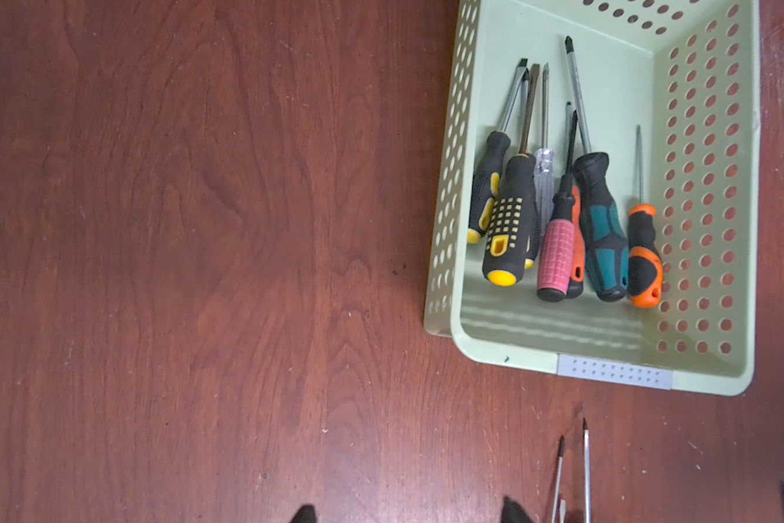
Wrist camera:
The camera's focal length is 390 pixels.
**Question:** Would the handle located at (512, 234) survive a crop that discards the left half of the image?
**Answer:** yes

**Question:** Would the handle have to move rightward in the picture to reach its centre?
**Answer:** no

